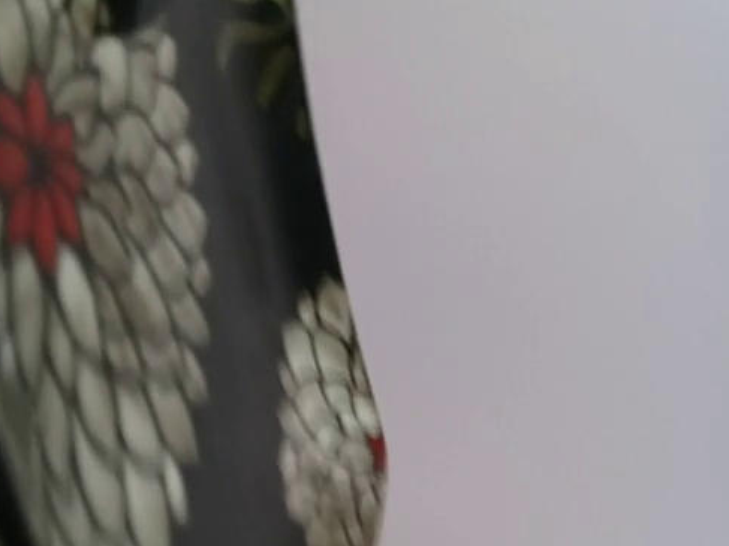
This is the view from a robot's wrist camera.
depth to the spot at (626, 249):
0.560 metres.
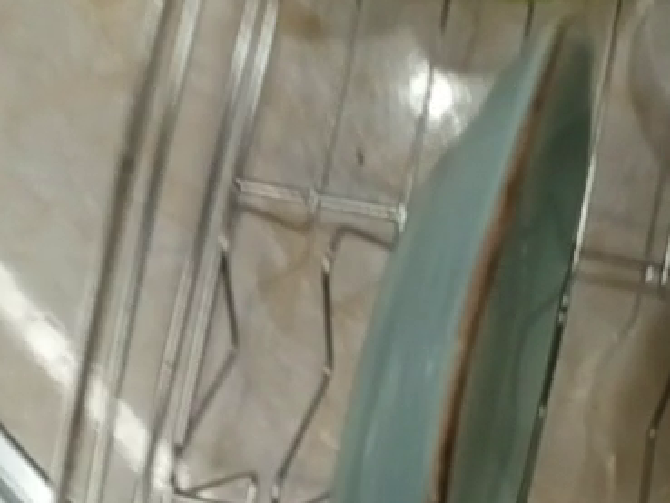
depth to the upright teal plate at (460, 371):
0.128 metres.
